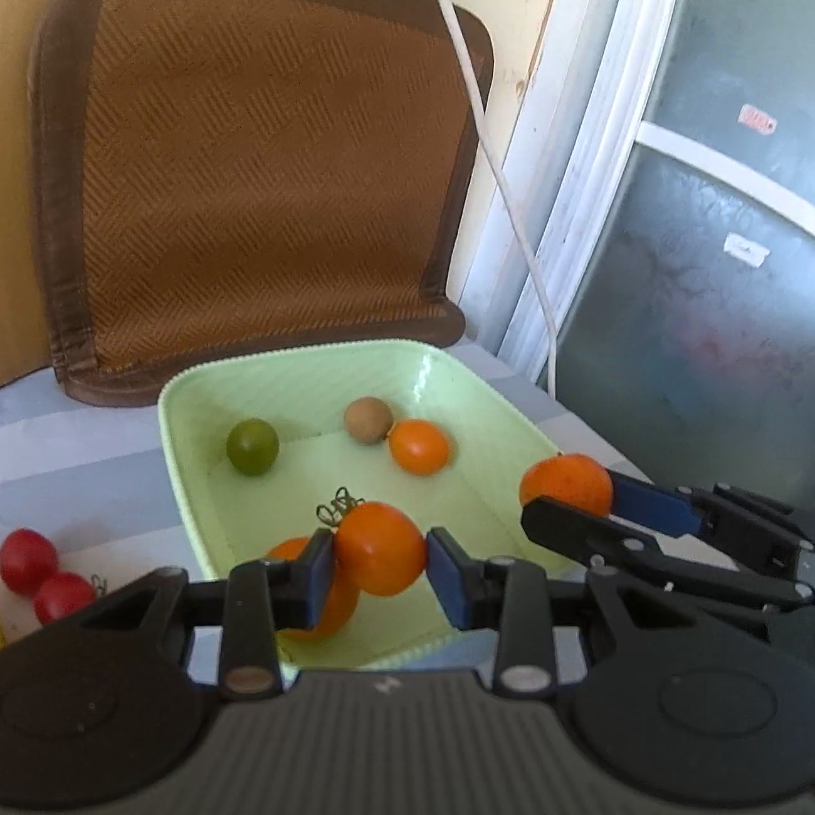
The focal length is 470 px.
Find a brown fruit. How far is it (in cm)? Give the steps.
Location: (368, 420)
Opposite edges: (347, 407), (388, 432)
Size in the image = sqrt((388 - 347)^2 + (432 - 407)^2) = 48 px
True size: about 2.8 cm
Depth = focal length * true size / size in the image = 470 * 2.8 / 48 = 27.4 cm
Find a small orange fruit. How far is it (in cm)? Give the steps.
Location: (418, 447)
Opposite edges: (389, 447), (453, 447)
Size in the image = 453 - 389 = 64 px
True size: about 3.6 cm
Depth = focal length * true size / size in the image = 470 * 3.6 / 64 = 26.4 cm
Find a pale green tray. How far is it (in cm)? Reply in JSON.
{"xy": [188, 502], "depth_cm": 15.8}
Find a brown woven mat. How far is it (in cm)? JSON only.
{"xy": [263, 189], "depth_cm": 30.7}
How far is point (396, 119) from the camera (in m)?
0.323
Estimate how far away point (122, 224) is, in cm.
26.1
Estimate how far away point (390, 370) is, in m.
0.286
